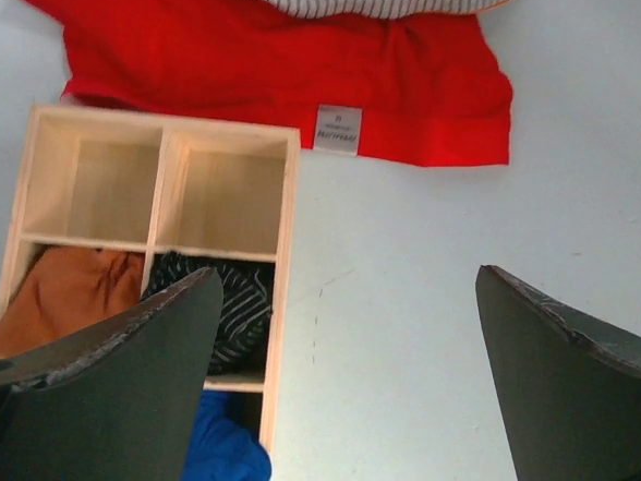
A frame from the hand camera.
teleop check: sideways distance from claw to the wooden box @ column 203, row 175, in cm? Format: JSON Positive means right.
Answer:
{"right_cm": -10.3}
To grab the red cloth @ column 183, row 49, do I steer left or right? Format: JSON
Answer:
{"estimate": "left"}
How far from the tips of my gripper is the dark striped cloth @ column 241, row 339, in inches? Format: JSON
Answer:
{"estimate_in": 5.8}
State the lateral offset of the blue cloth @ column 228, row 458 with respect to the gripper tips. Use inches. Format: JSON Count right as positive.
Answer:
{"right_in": -2.6}
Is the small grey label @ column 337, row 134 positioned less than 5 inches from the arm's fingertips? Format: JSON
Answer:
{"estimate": false}
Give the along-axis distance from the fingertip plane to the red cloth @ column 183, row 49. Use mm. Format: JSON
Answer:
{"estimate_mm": 228}
